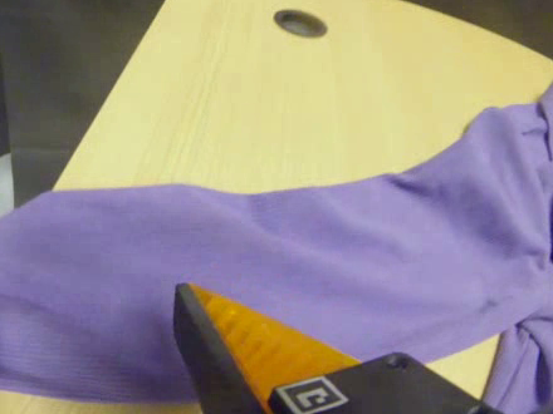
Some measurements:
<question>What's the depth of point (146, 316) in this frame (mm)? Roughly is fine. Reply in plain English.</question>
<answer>It's about 173 mm away.</answer>
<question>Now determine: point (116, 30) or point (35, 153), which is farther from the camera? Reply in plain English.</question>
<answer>The more distant is point (35, 153).</answer>
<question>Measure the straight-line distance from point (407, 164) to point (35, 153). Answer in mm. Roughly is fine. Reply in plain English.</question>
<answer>That's roughly 928 mm.</answer>
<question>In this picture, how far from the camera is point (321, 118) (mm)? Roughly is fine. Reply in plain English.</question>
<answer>Its depth is about 280 mm.</answer>
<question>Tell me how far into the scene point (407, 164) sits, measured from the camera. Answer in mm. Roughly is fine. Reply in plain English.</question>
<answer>The depth is 278 mm.</answer>
